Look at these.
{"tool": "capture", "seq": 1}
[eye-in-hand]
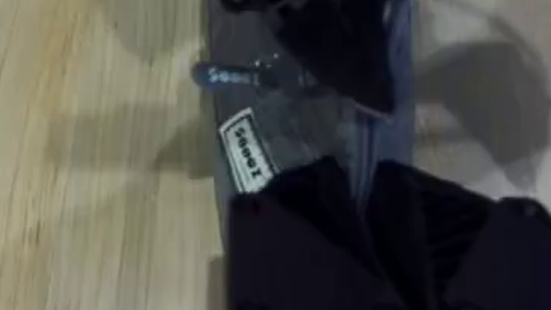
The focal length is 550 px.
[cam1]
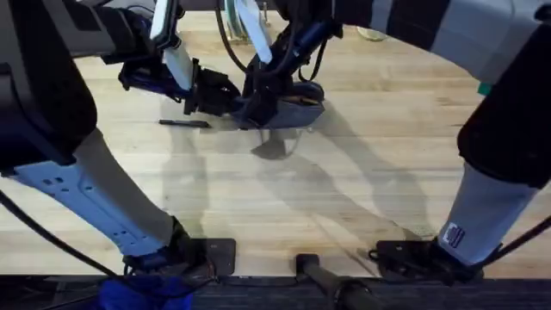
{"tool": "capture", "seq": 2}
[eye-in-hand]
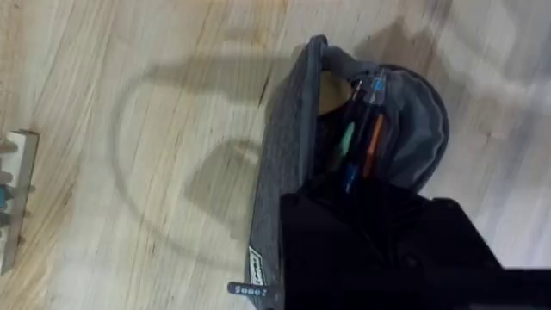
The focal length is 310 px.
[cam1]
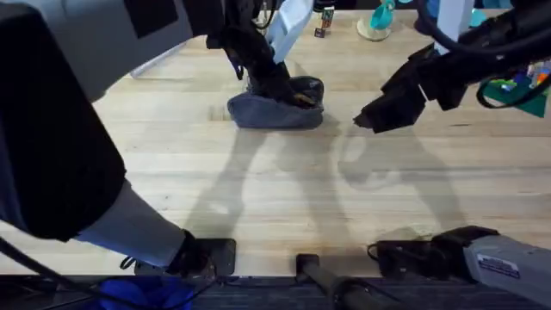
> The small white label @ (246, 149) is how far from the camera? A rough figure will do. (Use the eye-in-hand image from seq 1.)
The range from the camera to the small white label @ (246, 149) is 0.20 metres.
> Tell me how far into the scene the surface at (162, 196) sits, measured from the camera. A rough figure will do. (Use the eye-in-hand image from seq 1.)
The z-distance from the camera to the surface at (162, 196) is 0.26 metres.
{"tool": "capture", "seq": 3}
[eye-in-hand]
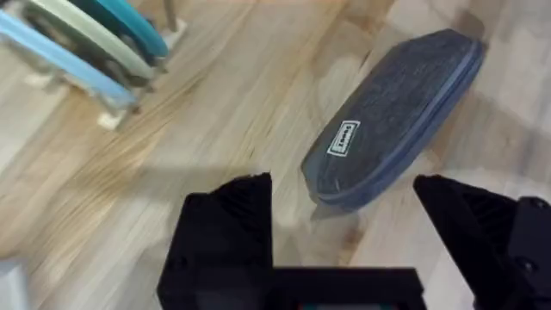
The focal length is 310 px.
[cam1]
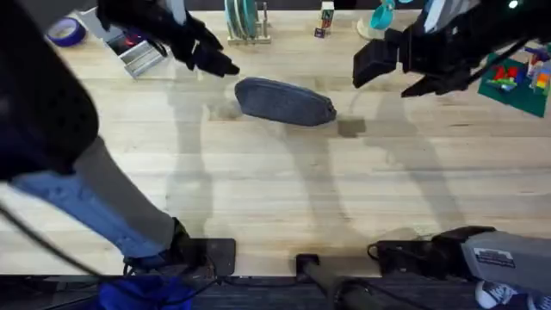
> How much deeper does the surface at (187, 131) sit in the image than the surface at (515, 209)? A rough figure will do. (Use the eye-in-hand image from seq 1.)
The surface at (187, 131) sits deeper in the scene than the surface at (515, 209), by 0.11 metres.
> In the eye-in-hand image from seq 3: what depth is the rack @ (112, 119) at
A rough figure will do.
The distance from the camera to the rack @ (112, 119) is 0.28 metres.
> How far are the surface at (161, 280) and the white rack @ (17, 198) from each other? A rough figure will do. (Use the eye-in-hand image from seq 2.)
The real-world distance between the surface at (161, 280) and the white rack @ (17, 198) is approximately 0.14 metres.
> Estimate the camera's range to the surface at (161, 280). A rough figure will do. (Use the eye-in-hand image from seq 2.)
The surface at (161, 280) has a depth from the camera of 0.29 metres.
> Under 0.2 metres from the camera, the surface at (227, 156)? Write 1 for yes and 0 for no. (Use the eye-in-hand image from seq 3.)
0
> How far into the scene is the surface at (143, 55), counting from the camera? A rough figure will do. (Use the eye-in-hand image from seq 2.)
The camera sees the surface at (143, 55) at a depth of 0.27 metres.
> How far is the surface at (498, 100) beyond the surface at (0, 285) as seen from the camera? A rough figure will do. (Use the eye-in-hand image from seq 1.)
Along the viewing axis, the surface at (498, 100) lies beyond the surface at (0, 285) by 0.06 metres.
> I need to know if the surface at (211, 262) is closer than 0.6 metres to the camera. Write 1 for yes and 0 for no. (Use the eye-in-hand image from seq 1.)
1
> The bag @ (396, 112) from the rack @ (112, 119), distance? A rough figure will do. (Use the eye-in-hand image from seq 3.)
distance from the bag @ (396, 112) to the rack @ (112, 119) is roughly 0.25 metres
